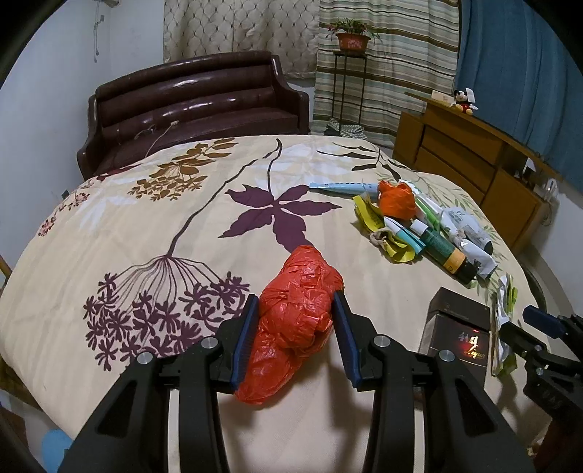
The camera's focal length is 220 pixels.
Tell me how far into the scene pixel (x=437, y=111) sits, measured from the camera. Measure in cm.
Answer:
About 110.4 cm.
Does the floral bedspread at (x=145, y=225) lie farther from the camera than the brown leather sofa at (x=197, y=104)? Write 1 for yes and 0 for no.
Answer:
0
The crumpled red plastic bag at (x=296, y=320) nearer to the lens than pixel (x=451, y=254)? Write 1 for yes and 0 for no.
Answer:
1
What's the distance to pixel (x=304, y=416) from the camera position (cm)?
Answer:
About 10.3 cm.
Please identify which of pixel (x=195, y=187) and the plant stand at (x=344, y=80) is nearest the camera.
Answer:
Pixel (x=195, y=187).
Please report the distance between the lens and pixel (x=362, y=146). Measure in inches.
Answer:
About 17.8 in.
